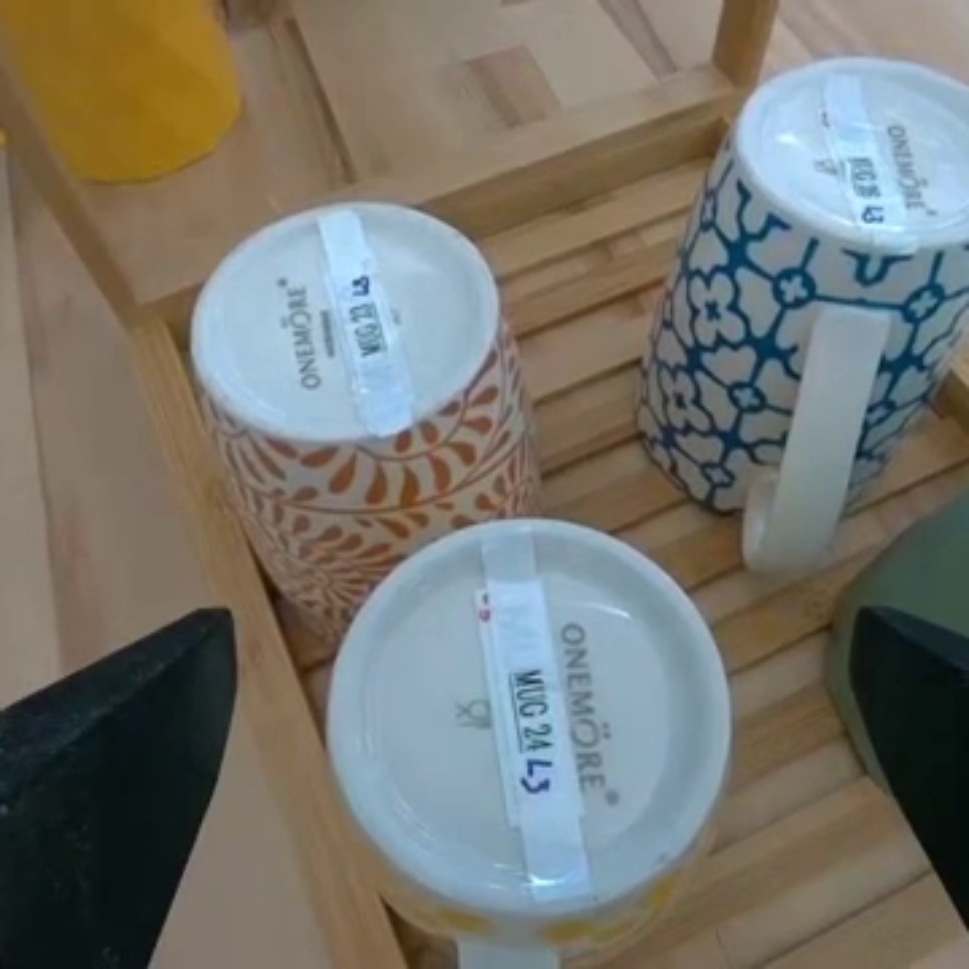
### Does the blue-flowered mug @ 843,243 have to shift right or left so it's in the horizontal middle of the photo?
Left.

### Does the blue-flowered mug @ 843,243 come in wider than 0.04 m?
Yep.

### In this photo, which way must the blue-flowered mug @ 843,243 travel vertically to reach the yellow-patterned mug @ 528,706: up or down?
Down.

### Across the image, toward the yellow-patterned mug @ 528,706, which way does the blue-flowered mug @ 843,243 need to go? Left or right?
Left.

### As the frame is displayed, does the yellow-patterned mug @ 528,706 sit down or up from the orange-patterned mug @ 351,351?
Down.

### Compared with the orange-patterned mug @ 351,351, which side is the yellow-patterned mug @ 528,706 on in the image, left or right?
Right.

